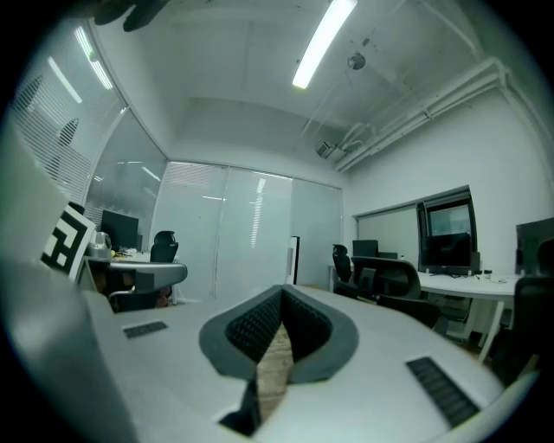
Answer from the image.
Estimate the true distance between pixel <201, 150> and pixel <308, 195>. Looks like 2.3m.
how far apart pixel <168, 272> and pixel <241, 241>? That's roughly 2.0m.
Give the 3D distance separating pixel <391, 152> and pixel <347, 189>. roughly 1.3m
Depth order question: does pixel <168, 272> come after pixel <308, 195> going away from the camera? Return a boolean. False
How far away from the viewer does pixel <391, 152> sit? Depth: 1.8m.
